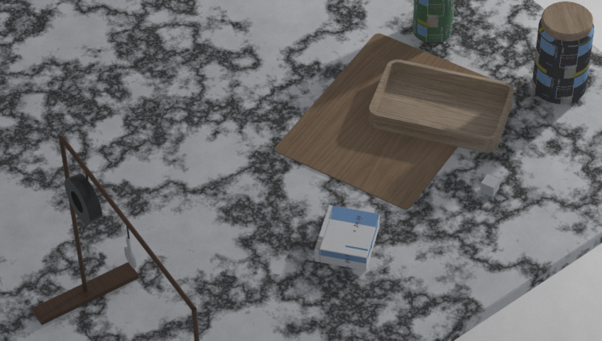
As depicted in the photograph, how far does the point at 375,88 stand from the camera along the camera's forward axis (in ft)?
9.455

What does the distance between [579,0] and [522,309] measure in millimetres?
940

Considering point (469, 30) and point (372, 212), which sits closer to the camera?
point (372, 212)

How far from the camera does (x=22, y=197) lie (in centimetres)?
273.2

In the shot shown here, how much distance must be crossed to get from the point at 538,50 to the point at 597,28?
4.296ft

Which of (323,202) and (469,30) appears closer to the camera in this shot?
(323,202)

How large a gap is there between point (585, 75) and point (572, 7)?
0.115 meters

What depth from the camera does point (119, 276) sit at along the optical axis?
2.604 m

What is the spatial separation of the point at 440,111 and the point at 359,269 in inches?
13.75

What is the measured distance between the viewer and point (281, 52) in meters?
2.947

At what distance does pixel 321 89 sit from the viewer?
288.6 cm

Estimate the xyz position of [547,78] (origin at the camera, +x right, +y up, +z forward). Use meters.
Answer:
(0.390, 0.145, 2.817)

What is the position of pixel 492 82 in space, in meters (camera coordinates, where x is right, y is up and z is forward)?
(0.306, 0.141, 2.846)

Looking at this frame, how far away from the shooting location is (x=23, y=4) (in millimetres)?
3038

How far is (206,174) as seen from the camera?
2.759m

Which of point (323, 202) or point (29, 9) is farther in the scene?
point (29, 9)

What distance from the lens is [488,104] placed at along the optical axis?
2848 mm
